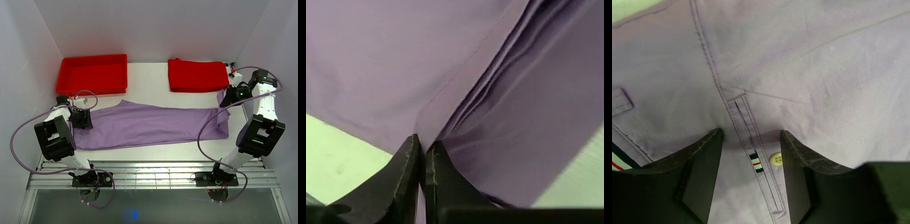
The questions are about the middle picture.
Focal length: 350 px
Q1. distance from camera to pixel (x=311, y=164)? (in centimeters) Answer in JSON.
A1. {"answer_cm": 39}

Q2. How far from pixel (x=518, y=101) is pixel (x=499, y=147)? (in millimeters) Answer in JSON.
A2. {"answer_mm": 41}

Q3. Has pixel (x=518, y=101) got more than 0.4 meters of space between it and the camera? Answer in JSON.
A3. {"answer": false}

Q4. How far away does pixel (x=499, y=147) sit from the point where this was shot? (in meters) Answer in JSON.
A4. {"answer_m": 0.28}

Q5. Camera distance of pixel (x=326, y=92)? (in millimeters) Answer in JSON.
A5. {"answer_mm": 352}

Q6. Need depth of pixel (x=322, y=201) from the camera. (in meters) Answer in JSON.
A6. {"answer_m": 0.40}

